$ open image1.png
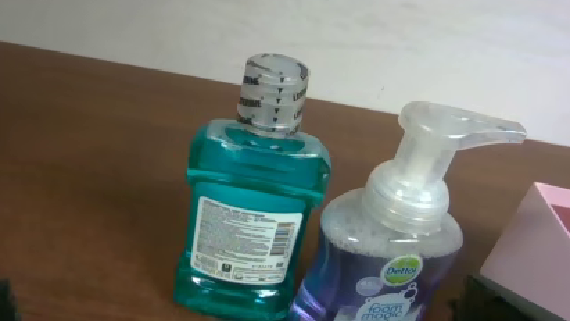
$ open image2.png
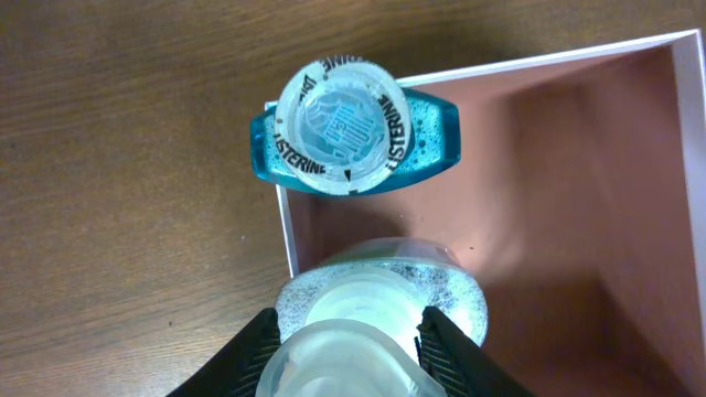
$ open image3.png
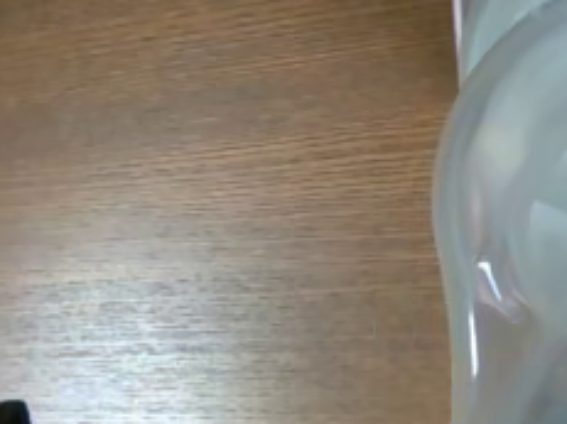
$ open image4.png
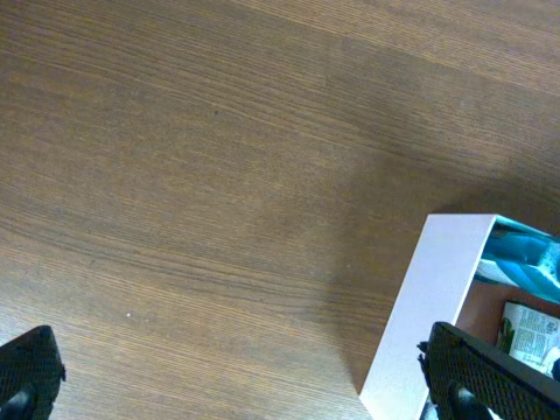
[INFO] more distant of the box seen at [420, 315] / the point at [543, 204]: the point at [543, 204]
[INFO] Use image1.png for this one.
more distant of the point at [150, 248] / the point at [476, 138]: the point at [150, 248]
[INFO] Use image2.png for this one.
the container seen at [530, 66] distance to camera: 16.1 centimeters
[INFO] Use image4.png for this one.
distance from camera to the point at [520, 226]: 28.8 centimeters
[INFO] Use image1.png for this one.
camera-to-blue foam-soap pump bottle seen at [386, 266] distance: 24.4 centimeters
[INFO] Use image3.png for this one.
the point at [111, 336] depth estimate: 31.7 centimeters
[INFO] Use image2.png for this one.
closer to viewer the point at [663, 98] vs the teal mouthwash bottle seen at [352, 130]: the teal mouthwash bottle seen at [352, 130]
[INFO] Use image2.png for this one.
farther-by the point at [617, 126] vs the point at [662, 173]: 3.1 centimeters
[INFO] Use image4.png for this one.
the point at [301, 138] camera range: 36.6 centimeters
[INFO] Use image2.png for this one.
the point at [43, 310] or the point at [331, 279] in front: the point at [331, 279]
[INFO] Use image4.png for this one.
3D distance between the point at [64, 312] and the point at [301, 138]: 27.6 centimeters
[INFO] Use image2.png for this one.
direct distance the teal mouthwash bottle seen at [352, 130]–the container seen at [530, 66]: 12.3 centimeters
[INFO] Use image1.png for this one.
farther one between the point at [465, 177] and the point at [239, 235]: the point at [465, 177]
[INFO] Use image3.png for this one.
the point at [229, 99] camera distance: 25.4 centimeters
